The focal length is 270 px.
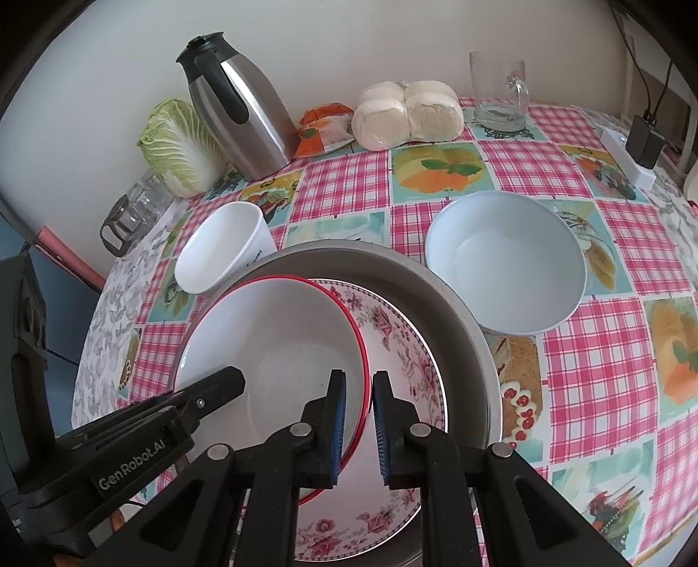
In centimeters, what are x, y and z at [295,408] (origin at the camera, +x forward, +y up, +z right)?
(15.5, -6.2, -3.6)

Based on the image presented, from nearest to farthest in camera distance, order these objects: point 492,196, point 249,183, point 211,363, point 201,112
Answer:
1. point 211,363
2. point 492,196
3. point 201,112
4. point 249,183

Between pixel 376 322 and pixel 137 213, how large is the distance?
2.100 feet

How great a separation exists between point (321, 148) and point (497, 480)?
16.09 inches

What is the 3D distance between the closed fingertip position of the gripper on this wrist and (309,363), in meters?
0.04

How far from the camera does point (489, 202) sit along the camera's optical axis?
0.18 meters

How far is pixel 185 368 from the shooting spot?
131mm

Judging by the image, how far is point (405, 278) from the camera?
15.9 centimetres

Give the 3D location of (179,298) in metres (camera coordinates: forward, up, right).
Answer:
(0.323, 0.013, -0.248)

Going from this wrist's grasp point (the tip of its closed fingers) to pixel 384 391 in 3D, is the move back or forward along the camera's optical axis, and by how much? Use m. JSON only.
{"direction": "back", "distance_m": 0.030}

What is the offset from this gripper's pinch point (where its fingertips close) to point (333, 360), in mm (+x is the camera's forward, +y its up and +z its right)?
(23, 6, -13)

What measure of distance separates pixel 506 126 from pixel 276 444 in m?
0.44

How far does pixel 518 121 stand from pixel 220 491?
1.542ft

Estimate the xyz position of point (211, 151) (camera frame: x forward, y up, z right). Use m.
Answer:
(0.388, 0.290, -0.266)

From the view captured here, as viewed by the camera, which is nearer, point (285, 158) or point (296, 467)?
point (296, 467)

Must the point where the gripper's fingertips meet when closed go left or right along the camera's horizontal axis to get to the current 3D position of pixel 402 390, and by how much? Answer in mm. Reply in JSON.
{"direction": "right", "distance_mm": 27}

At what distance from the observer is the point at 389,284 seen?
0.538 ft

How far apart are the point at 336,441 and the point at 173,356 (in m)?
0.30

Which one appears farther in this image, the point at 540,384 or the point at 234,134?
the point at 234,134

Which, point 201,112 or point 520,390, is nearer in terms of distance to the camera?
point 520,390

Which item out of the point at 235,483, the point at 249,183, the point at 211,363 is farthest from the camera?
the point at 249,183

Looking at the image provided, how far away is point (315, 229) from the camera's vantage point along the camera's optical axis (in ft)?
0.95

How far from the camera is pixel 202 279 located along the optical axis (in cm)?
26.8

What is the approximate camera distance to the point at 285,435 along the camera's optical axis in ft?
0.25

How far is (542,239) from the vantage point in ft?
0.53

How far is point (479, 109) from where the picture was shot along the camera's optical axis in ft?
0.94

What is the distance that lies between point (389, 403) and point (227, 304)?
0.11 meters
